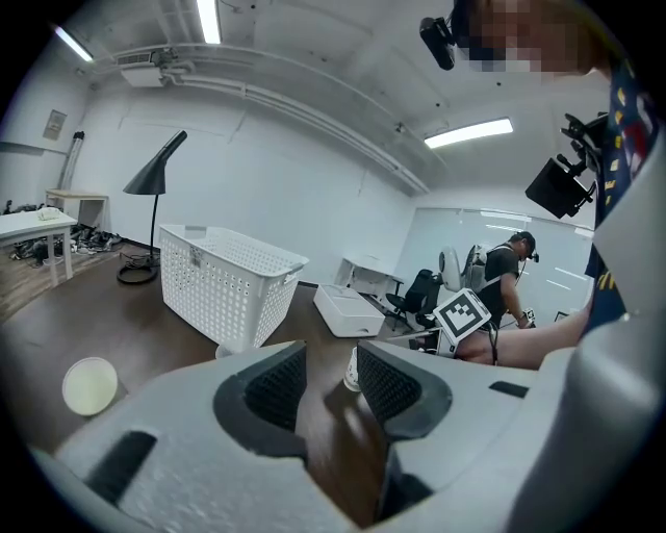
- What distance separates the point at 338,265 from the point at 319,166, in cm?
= 194.1
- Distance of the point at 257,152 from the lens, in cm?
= 211.5
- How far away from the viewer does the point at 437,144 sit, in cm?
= 165.8
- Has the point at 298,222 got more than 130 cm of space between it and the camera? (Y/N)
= Y
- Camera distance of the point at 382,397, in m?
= 0.076
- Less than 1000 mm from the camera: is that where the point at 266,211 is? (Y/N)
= N
